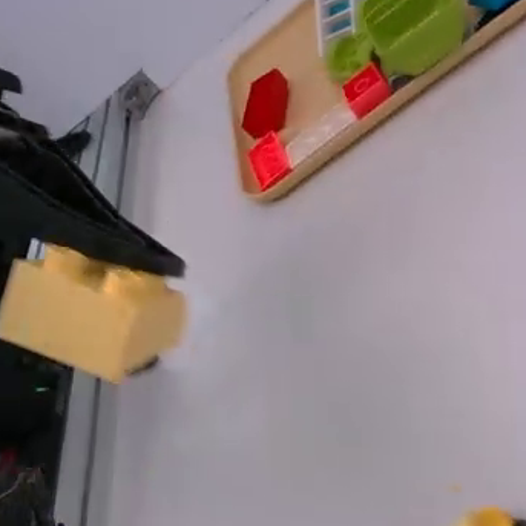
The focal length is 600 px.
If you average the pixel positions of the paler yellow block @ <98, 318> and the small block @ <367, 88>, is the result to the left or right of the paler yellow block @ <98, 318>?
right
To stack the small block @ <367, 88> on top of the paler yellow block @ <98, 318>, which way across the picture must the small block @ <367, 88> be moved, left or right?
left
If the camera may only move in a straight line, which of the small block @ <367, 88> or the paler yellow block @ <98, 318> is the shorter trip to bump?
the paler yellow block
